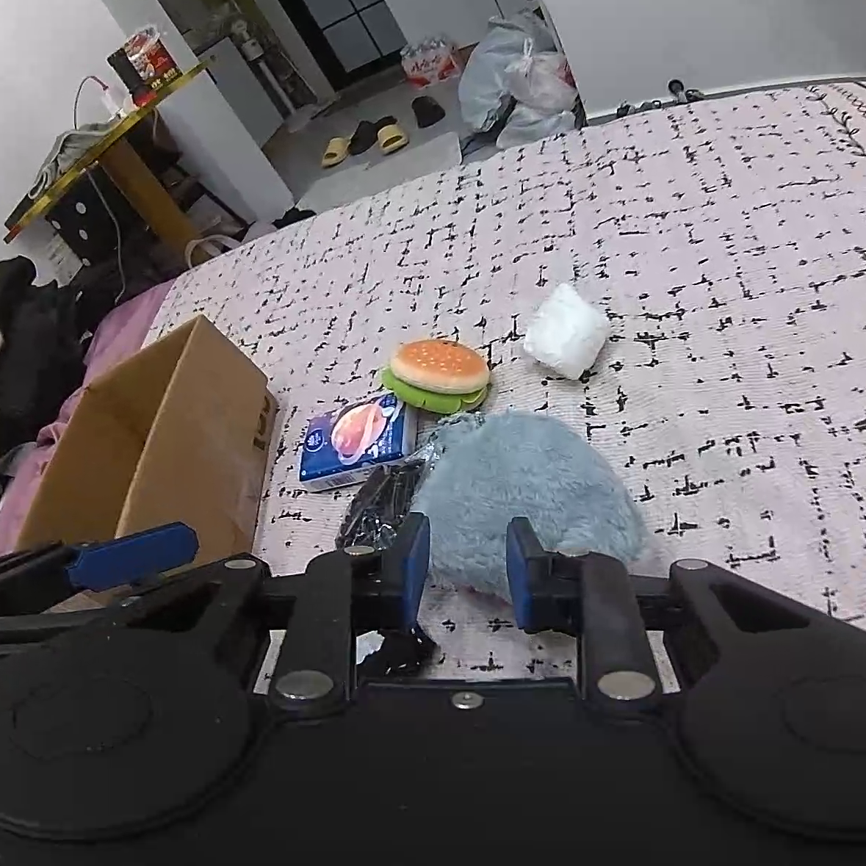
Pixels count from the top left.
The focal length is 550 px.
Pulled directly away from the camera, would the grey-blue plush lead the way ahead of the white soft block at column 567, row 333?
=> No.
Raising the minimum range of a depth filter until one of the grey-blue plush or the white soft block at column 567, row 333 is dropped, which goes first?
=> The grey-blue plush.
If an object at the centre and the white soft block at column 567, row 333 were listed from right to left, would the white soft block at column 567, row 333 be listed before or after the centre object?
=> Before.
